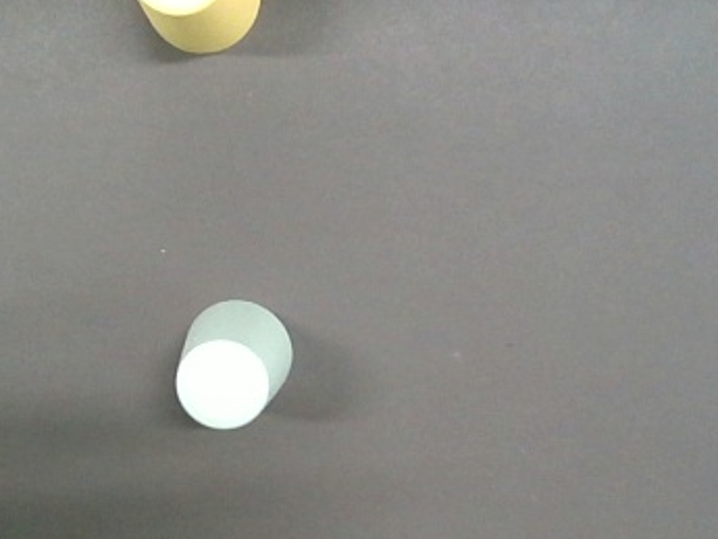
The picture puts the spot at x=125, y=502 at a depth of 0.577 meters.
Measured in 3D, the distance from the spot at x=234, y=317 to the spot at x=417, y=38 is 0.216 meters.
The depth of the spot at x=125, y=500 is 0.577 meters.
A straight line from the spot at x=323, y=94 to the spot at x=650, y=425 would be 0.327 meters long.
